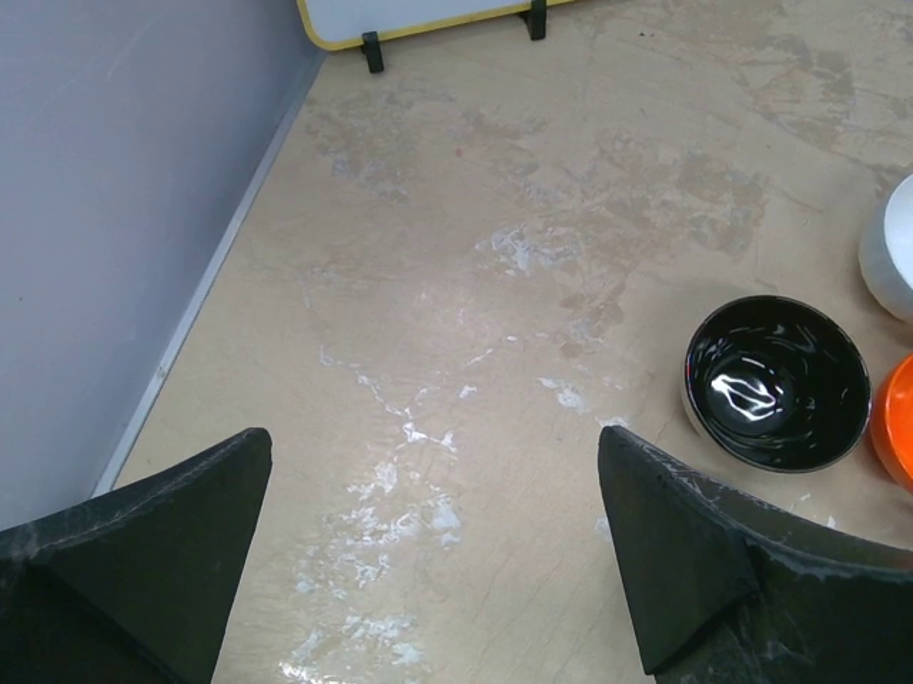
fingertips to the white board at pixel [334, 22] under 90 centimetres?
yes
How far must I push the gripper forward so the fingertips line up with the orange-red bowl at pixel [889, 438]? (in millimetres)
about 100 millimetres
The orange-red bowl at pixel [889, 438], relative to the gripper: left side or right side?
right
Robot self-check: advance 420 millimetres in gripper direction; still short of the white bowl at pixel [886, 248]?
no
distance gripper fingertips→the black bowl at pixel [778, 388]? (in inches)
about 12.6 inches
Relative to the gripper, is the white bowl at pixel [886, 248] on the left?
no
